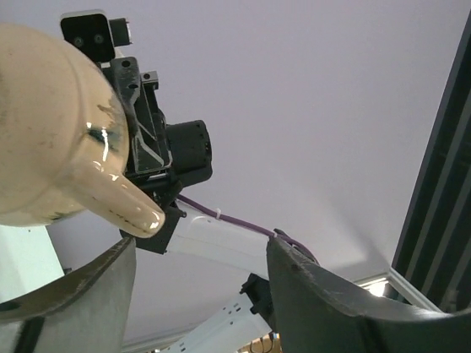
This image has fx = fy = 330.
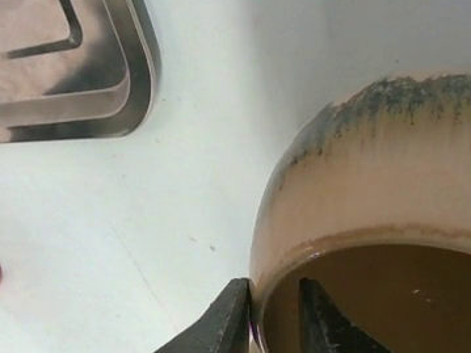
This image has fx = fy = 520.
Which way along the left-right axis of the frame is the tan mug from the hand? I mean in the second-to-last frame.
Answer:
left
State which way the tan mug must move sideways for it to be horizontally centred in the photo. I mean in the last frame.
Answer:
left
